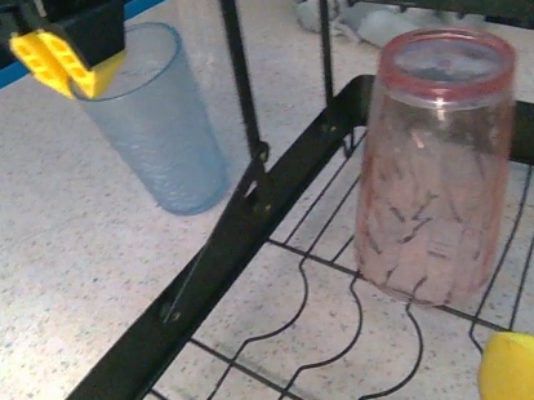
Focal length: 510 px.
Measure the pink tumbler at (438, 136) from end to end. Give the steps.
Real size ~ 15.6 cm
Endpoints: (420, 302), (450, 29)
Size in pixels = sqrt((450 - 420)**2 + (302 - 29)**2) = 275 px
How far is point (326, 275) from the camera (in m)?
0.35
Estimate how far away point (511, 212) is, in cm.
36.3
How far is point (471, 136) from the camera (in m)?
0.23
